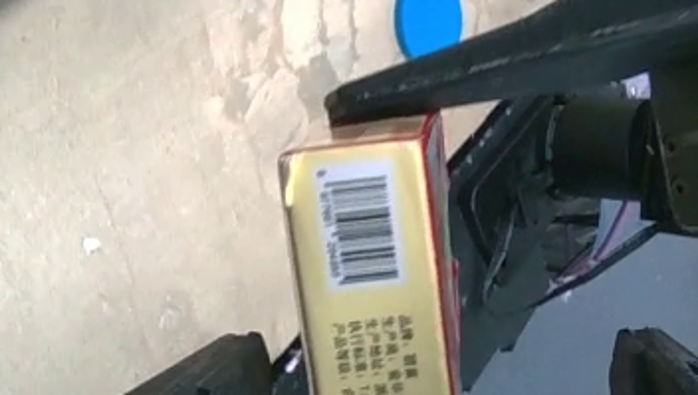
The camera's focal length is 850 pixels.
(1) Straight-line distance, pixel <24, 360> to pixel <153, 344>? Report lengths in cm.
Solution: 4.8
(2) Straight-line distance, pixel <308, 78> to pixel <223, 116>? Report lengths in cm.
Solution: 4.9
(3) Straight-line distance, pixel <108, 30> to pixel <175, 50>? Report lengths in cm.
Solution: 2.7
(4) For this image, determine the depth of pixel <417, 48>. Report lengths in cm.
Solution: 42.2
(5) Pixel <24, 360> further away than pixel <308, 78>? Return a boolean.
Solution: false
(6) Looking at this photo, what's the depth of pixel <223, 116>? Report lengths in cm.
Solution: 34.2
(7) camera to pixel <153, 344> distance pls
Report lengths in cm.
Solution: 32.8
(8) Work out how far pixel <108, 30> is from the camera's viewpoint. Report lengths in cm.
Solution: 30.2
